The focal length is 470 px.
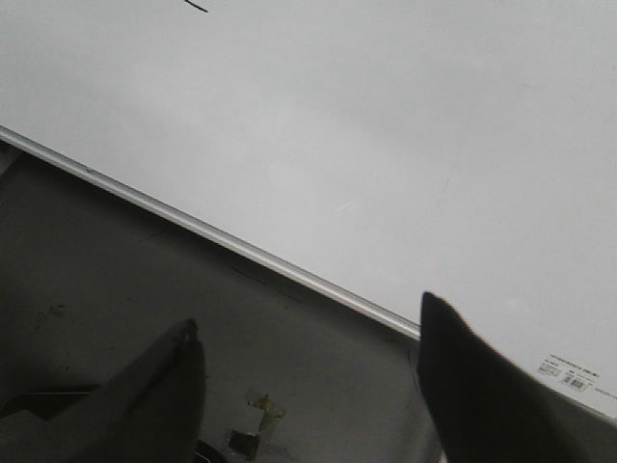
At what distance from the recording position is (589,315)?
41.3 centimetres

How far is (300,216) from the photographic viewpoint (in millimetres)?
466

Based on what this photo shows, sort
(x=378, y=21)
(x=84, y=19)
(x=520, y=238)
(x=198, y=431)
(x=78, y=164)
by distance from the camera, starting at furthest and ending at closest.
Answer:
(x=78, y=164) > (x=84, y=19) > (x=520, y=238) > (x=378, y=21) > (x=198, y=431)

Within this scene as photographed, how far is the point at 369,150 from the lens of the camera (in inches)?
16.16

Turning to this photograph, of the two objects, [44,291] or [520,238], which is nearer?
[520,238]

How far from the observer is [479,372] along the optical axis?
8.4 centimetres

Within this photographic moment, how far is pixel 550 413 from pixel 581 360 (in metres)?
0.432

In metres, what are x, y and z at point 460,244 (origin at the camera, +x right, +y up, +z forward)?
(0.137, -0.021, 0.423)

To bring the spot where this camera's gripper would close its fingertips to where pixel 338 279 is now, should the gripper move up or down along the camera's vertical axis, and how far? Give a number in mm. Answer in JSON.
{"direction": "down", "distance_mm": 28}

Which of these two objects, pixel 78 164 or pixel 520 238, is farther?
pixel 78 164

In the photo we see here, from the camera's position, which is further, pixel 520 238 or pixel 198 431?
pixel 520 238

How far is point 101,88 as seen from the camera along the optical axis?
47.4 cm

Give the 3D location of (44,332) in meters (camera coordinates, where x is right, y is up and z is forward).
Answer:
(-0.612, -0.262, 1.124)

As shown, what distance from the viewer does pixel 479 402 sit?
0.270ft

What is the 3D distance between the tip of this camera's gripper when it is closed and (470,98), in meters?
0.303

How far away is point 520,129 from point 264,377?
2.980 ft

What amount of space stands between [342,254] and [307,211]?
0.055 m

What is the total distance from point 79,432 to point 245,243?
43.6cm

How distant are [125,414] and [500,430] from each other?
0.058 m

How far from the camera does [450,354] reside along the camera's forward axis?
9.5 cm

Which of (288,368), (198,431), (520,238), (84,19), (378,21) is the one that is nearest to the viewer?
(198,431)

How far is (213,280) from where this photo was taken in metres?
1.210

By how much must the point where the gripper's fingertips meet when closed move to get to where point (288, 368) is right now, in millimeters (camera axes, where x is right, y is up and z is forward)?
(-43, -320, 1013)

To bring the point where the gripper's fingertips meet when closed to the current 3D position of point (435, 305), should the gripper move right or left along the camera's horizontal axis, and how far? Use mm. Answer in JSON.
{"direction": "right", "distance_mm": 28}

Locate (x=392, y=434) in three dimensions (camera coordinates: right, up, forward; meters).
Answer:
(0.197, -0.484, 1.083)

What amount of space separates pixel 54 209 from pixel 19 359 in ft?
1.259

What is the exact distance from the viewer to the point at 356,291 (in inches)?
19.06
